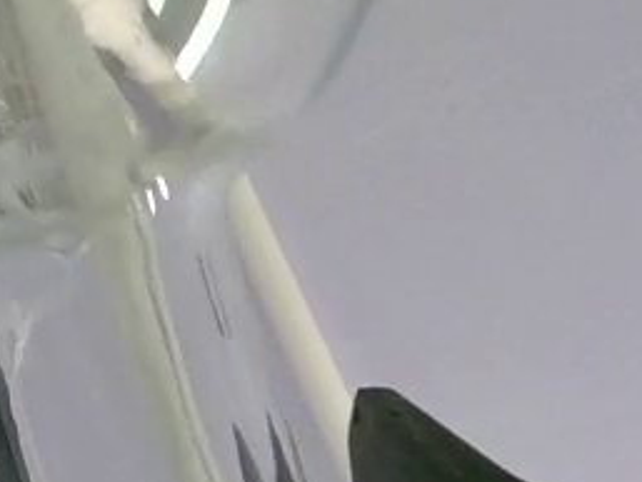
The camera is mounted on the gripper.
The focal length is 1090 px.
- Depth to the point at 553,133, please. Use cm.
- Roughly 65.2 cm.
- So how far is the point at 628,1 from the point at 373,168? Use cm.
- Roughly 16.9 cm.
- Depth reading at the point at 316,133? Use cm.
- Roughly 68.6 cm.
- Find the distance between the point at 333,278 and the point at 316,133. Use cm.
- Roughly 9.1 cm.
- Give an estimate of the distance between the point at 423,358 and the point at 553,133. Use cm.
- Roughly 15.4 cm.
